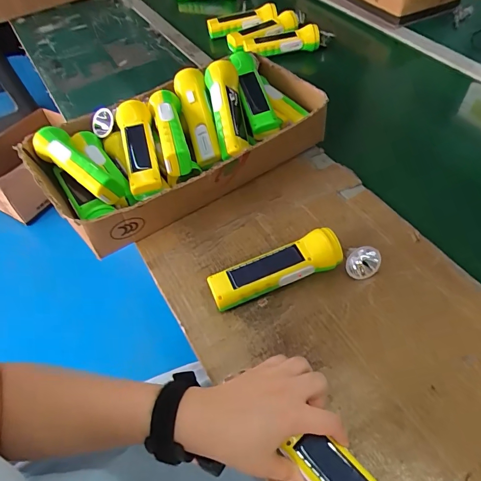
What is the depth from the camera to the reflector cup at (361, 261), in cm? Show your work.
Edges: (345, 263), (381, 263)
Physical size parallel to the image plane ≈ 4.5 cm
Size in pixels = 381 − 345 = 36 px
Focal length ≈ 370 px
Depth = focal length × physical size ÷ size in pixels = 370 × 4.5 ÷ 36 = 46.2 cm
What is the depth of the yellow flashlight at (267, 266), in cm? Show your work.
Edges: (211, 294), (339, 242)
Physical size parallel to the image plane ≈ 17.0 cm
Size in pixels = √((339 − 211)² + (294 − 242)²) = 138 px
Depth = focal length × physical size ÷ size in pixels = 370 × 17.0 ÷ 138 = 45.6 cm
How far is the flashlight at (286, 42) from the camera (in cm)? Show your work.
Edges: (243, 50), (319, 31)
Physical size parallel to the image plane ≈ 17.4 cm
Size in pixels = √((319 − 243)² + (50 − 31)²) = 78 px
Depth = focal length × physical size ÷ size in pixels = 370 × 17.4 ÷ 78 = 82.5 cm
